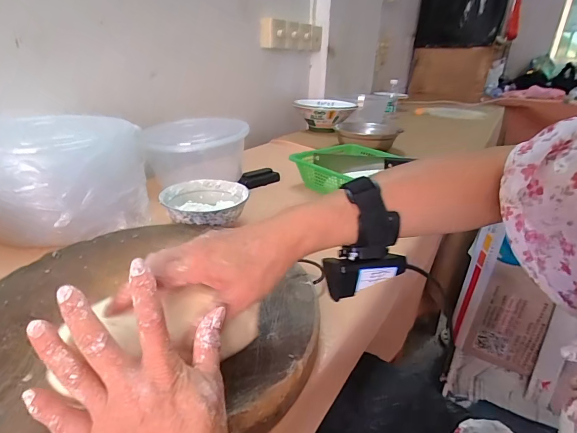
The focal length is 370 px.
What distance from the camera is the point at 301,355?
34.0cm

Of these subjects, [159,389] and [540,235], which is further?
[540,235]

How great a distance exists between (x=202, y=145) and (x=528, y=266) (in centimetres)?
60.0

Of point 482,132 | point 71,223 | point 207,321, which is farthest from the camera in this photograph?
point 482,132

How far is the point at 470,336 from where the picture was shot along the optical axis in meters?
0.932

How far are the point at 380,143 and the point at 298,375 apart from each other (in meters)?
0.838

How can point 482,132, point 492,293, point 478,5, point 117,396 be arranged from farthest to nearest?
1. point 478,5
2. point 482,132
3. point 492,293
4. point 117,396

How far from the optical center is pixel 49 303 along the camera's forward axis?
0.391 metres

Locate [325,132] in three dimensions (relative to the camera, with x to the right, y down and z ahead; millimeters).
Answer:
(129, -294, 1290)

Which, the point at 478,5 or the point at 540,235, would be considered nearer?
the point at 540,235

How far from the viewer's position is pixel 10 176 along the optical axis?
0.518 m

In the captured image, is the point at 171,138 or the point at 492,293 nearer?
the point at 171,138

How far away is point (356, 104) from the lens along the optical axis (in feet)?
4.865

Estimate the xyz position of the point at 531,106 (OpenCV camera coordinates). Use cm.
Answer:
(138.6, -63.0, 210.6)

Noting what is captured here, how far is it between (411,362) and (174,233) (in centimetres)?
112.6

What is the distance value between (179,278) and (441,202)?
0.220m

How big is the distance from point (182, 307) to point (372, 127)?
3.287ft

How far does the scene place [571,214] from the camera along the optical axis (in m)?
0.246

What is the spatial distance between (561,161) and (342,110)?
1.055 meters

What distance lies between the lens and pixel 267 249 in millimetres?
286

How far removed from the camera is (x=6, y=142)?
1.700 feet

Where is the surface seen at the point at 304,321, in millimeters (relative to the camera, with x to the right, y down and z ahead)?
(17, 109, 382)

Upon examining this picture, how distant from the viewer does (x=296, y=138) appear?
48.25 inches
